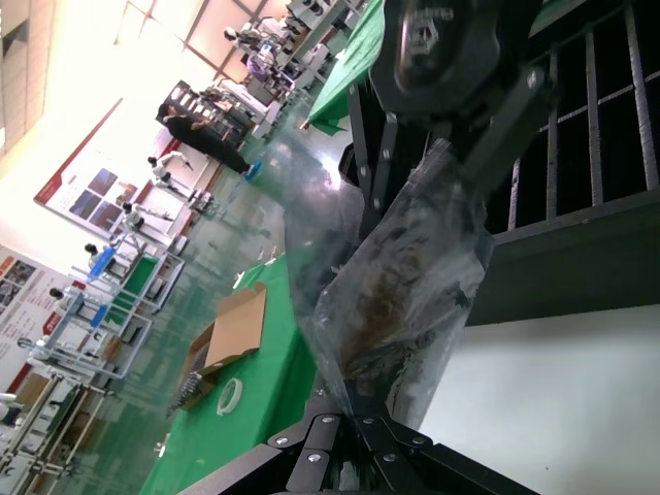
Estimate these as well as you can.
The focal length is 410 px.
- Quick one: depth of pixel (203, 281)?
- ~205.2 in
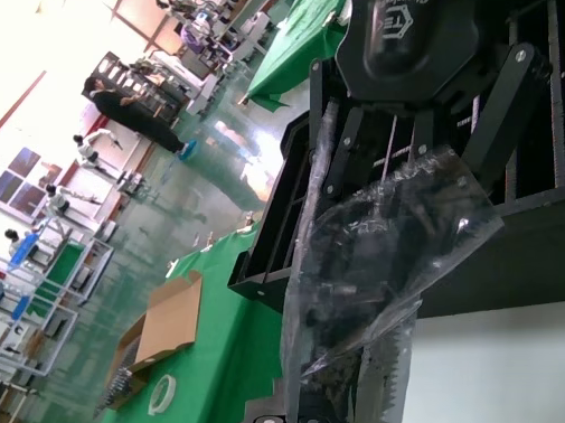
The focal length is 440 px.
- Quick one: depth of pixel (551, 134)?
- ~15.8 in
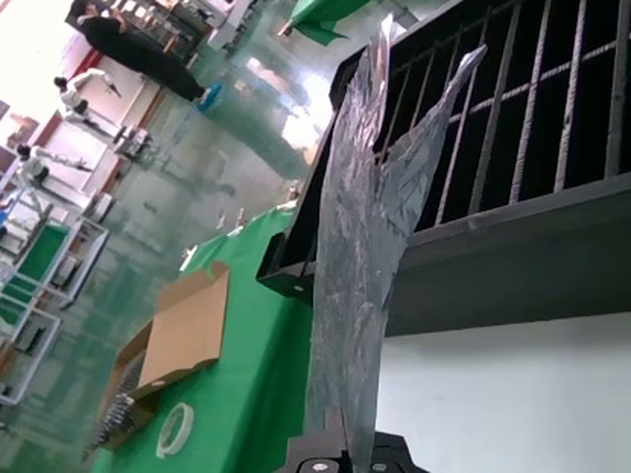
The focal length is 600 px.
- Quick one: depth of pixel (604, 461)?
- ~17.2 in
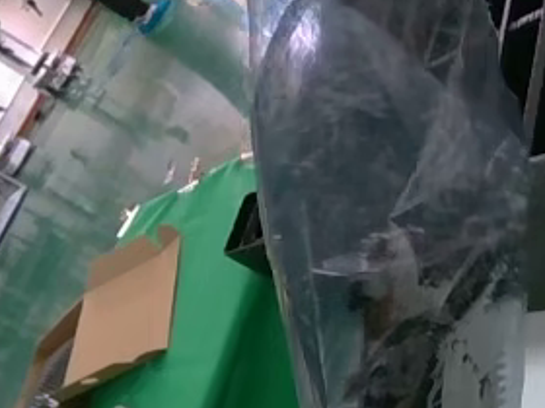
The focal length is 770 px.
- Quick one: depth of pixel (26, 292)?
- ~203.1 in
